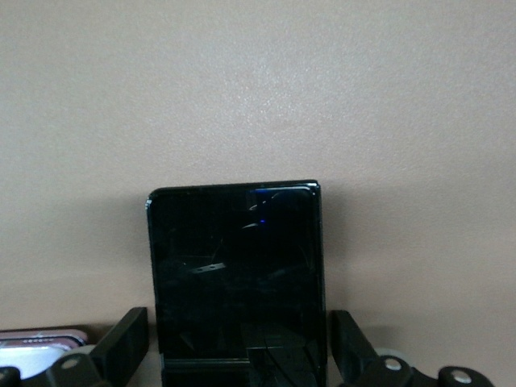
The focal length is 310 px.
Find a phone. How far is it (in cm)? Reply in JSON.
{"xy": [237, 247], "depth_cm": 11.7}
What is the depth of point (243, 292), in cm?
11.9
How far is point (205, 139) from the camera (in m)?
0.130
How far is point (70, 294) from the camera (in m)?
0.140
